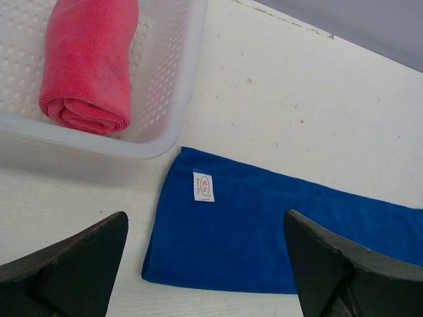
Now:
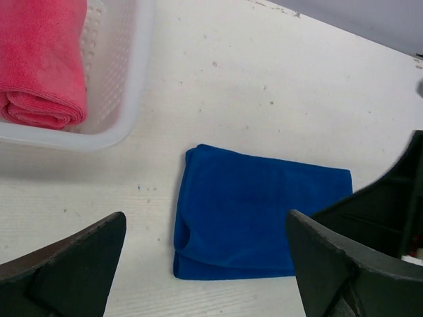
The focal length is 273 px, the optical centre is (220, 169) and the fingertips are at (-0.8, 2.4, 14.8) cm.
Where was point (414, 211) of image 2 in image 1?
out of view
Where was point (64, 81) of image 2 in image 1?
[113, 90]
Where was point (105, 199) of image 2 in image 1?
[138, 204]
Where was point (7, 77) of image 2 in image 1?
[67, 85]
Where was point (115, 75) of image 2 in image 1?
[160, 86]
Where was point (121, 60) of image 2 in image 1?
[167, 73]
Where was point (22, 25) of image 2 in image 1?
[84, 38]
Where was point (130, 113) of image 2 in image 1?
[175, 125]
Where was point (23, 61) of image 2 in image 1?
[82, 71]
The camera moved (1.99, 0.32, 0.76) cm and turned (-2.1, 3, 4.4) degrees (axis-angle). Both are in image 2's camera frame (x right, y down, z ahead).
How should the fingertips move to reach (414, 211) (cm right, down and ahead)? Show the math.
Match in image 1: out of view, so can't triangulate
Estimated depth: about 19.5 cm
Right of the camera = (x - centre x) * depth / focal length = (414 - 220) * 19.5 / 273 = 13.9 cm
Down from the camera = (y - centre y) * depth / focal length = (211 - 169) * 19.5 / 273 = 3.0 cm
From the fingertips = (right, down, depth) - fingertips = (13.9, 3.0, 19.5) - (-0.8, 2.4, 14.8) = (14.7, 0.6, 4.7) cm
Between the fingers? no
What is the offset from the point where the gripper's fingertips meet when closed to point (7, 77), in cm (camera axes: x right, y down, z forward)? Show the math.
Match in image 1: (67, 85)
Lens distortion: small
Corrected for the turn = (67, 85) rotated by (2.1, -3, -4.4) degrees = (39, 84)
Disparity in x = 39 - 7 = 32 px
Pixels from centre = 39 - 220 = -181 px
Depth = (focal length * move right - pixels from centre * move ahead) / disparity = (273 * 1.99 - (-181) * 0.76) / 32 = (543.27 - (-137.56)) / 32 = 680.83 / 32 = 21.3 cm
Right of the camera: about -16.9 cm
Down from the camera: about -7.3 cm
From the fingertips = (right, down, depth) - fingertips = (-16.9, -7.3, 21.3) - (-0.8, 2.4, 14.8) = (-16.1, -9.7, 6.5) cm
Between the fingers? no
